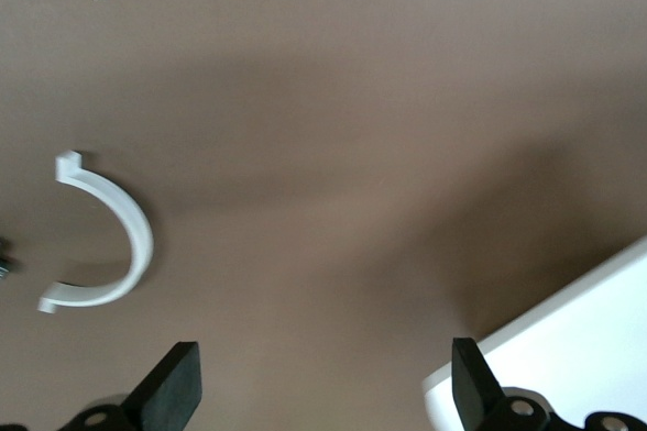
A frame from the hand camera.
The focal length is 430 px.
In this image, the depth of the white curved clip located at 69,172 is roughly 42.2 cm.
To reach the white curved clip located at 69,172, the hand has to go left.
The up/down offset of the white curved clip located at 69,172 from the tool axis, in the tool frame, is 5.6 cm up.
